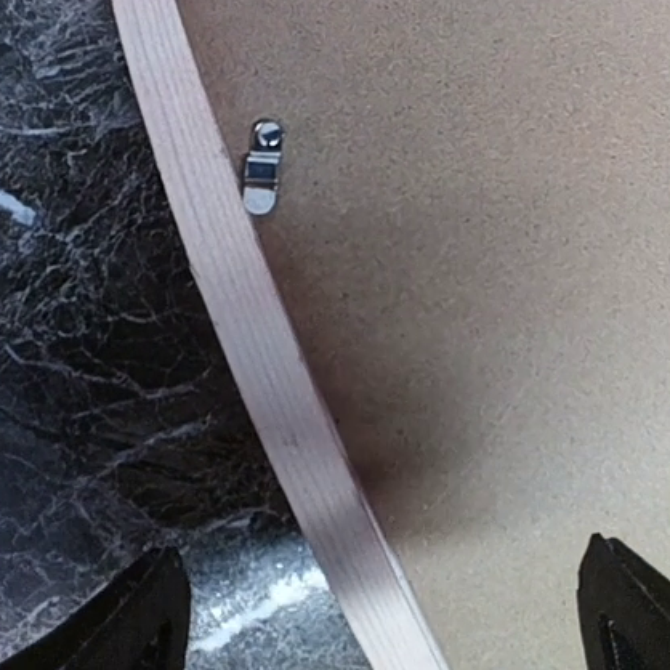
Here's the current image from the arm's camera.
Does the small metal clip at (263, 157) appear on the left or right relative to the tool tip?
Left

Up or down from the gripper's aim in the wrist cam: how far to the small metal clip at (263, 157)? Spell it out.
Up six centimetres

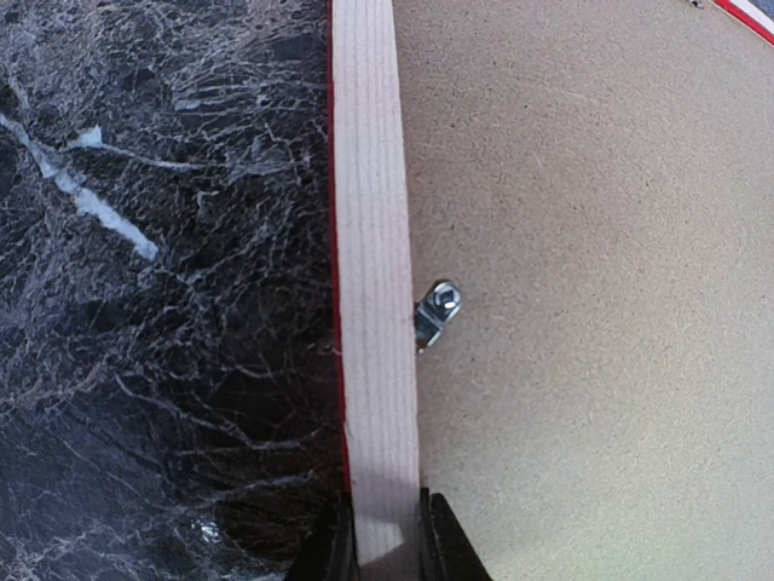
Does the small metal clip appear on the left or right relative to the tool tip?
Right

Up or down from the gripper's aim in the wrist cam: how far to the small metal clip? Spell it out.
Up four centimetres

